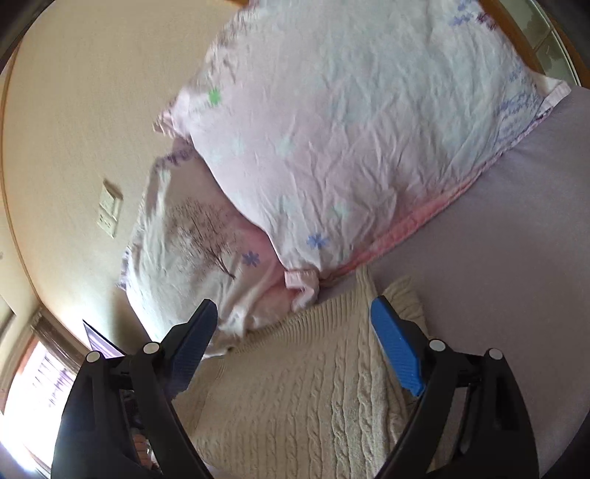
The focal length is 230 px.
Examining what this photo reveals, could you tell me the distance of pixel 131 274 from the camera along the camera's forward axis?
0.413 meters

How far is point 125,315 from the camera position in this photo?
2.579ft

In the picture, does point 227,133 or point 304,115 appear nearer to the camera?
point 304,115

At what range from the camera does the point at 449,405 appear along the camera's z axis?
1.61 inches

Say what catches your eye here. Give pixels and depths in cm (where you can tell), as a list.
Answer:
- lilac bedsheet (516, 258)
- pink flowered pillow (350, 129): 16.7 cm
- cream wall (74, 110)
- switch plate (109, 207): 46.6 cm
- cream cable-knit sweater (313, 397)

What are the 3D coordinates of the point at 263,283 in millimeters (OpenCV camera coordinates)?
(-45, 63, 331)

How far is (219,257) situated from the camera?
1.076 feet

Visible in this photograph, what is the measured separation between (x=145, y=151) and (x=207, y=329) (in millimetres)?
452

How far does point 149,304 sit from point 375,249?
445mm

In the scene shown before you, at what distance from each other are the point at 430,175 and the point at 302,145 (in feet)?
0.402

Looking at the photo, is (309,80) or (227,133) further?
(227,133)

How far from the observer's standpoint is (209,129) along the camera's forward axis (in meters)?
0.239

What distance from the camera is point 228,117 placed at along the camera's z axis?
0.692 feet

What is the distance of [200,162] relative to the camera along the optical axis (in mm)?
321

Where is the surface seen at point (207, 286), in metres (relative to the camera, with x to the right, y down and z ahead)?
(-0.139, 0.073, 0.341)

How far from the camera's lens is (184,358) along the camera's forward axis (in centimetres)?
7.4

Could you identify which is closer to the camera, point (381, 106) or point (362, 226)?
point (381, 106)

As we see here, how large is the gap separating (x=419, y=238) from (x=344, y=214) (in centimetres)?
8.7
